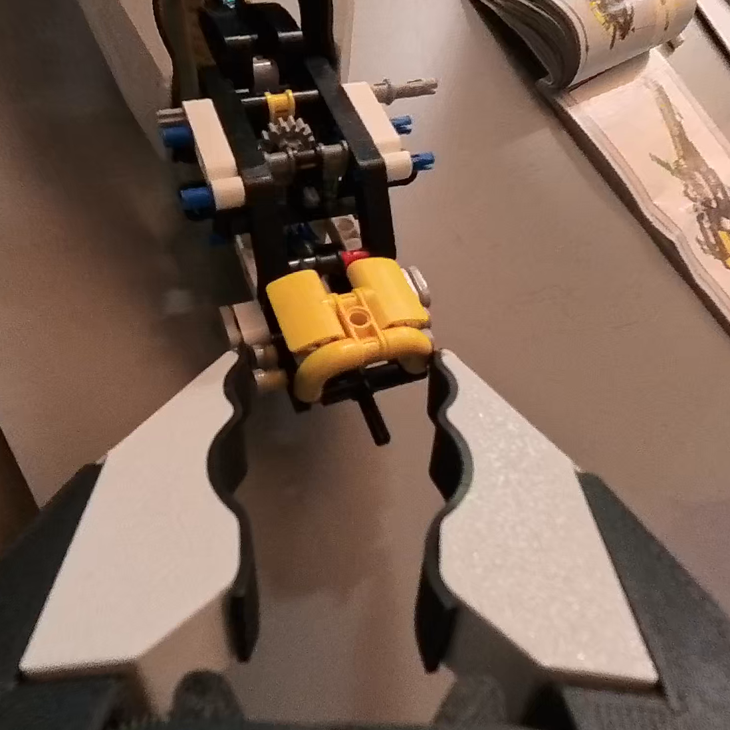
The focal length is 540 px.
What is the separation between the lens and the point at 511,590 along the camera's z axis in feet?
0.23

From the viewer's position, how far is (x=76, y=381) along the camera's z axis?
0.531 ft

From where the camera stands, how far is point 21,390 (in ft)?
0.51

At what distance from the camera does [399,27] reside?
0.28m

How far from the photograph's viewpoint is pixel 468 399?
0.11 m

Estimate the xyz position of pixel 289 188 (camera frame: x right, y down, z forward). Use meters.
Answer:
(-0.022, -0.049, 0.157)

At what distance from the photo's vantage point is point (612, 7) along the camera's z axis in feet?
1.02

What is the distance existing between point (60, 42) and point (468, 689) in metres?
0.24

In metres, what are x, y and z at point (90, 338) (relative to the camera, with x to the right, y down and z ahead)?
(-0.088, -0.007, 0.168)

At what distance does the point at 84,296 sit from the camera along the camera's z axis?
0.17 meters

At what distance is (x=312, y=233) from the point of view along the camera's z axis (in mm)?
164

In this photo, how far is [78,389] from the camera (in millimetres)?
161

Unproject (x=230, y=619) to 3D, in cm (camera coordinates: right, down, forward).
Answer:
(-1.8, 3.4, 6.8)
